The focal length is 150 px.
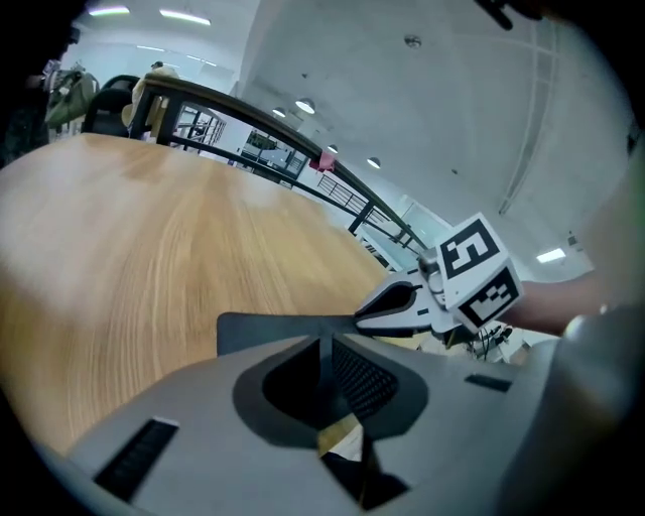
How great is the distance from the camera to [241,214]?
0.271 m

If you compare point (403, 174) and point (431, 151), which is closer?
point (431, 151)

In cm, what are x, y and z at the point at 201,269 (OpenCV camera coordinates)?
(-13.2, 1.2, 13.7)

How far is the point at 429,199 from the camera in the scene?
467.9 cm

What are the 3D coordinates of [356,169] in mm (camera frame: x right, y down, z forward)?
(1474, -4057, 6335)

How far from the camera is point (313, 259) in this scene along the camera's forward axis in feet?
0.963

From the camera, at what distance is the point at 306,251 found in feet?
0.998

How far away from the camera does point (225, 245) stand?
7.32 inches

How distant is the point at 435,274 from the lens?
15.0 cm

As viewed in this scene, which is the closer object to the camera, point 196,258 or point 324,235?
point 196,258

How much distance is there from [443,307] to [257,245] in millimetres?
258

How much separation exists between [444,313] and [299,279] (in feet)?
0.613

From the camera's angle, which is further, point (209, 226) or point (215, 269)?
point (209, 226)

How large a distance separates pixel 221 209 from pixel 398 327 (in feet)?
1.101

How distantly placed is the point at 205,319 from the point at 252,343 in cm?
4.6

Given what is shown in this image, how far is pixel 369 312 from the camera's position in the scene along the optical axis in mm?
210

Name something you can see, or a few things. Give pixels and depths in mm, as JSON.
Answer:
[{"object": "mat", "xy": [264, 329], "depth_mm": 130}]

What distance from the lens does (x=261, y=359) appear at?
0.218 ft
